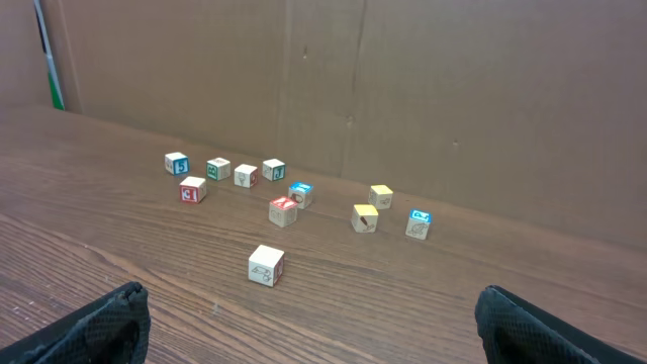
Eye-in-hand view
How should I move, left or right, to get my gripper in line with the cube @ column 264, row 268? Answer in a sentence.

Relative to the gripper, the cube @ column 264, row 268 is on the left.

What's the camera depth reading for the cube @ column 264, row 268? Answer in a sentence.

Looking through the camera, the cube @ column 264, row 268 is about 35.4 cm away.

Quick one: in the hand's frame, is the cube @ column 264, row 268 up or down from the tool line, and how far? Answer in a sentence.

For the arm to point straight at the cube @ column 264, row 268, its up/down shift in the end effector's frame is 16.2 cm down.

